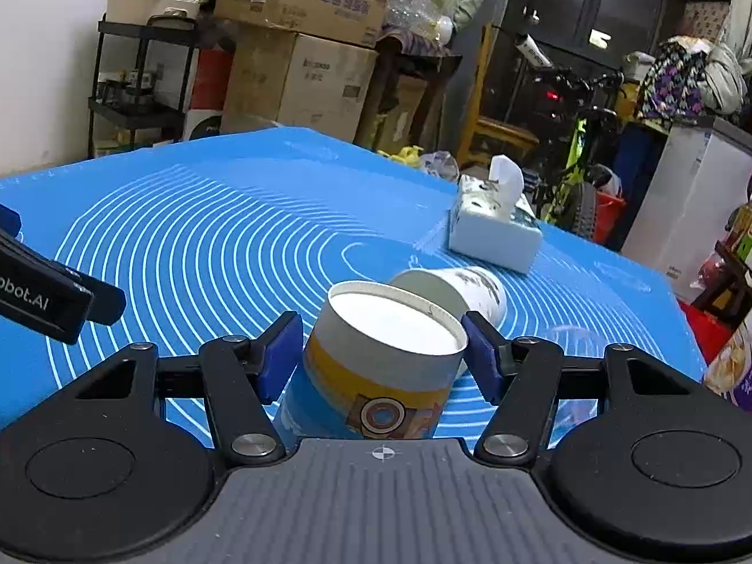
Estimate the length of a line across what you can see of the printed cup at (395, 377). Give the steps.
True span ~ 4.4 cm
Opposite edges: (306, 343), (448, 397)
Apparent span = sqrt((448 - 306)**2 + (397 - 343)**2) = 152 px
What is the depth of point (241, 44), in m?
1.098
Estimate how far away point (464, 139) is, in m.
2.047
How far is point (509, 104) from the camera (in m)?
2.934
